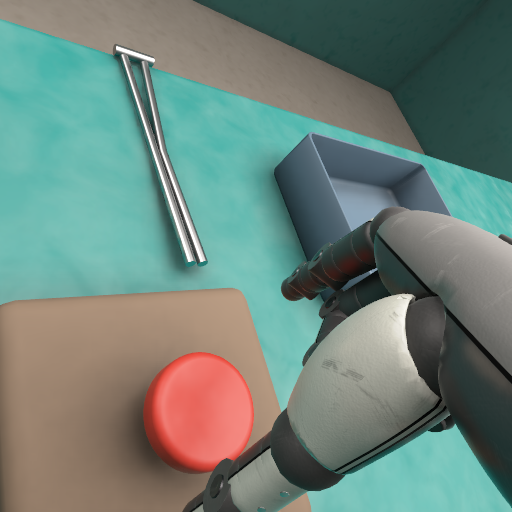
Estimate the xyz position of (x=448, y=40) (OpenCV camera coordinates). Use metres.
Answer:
(1.357, -1.519, 2.868)

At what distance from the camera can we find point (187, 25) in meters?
1.924

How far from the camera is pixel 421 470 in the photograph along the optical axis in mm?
344

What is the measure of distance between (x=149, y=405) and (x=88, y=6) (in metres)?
1.838

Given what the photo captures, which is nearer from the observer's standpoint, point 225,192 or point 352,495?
point 352,495

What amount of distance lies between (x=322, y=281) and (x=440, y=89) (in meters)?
3.273

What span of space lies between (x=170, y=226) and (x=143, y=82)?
154 millimetres

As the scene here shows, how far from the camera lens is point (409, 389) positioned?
71 millimetres

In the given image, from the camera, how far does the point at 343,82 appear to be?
8.988 ft

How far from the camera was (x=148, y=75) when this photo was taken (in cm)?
37.2

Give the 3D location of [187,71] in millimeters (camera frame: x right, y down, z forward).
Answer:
(-293, -790, 1742)

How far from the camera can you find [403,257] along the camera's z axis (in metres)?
0.090

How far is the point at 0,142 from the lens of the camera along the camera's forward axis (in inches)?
10.41

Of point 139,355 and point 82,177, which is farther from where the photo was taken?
point 82,177

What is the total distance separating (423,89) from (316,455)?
3.418 m

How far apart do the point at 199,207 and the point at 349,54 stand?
280.5cm

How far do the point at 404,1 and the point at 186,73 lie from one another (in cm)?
160.7

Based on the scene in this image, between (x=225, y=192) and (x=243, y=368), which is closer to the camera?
(x=243, y=368)

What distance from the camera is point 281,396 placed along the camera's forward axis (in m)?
0.297

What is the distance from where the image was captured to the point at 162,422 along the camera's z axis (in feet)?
0.509

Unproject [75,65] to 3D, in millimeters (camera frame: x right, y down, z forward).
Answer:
(-149, -157, 336)

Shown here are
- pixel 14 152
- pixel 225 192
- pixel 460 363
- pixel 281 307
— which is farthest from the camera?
pixel 225 192

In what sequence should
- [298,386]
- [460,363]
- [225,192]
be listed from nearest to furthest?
[460,363] < [298,386] < [225,192]
